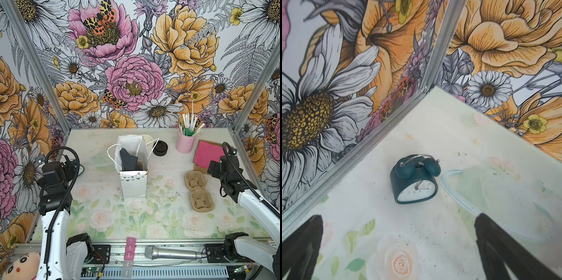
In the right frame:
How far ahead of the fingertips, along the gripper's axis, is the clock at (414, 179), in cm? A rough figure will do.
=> About 16 cm.
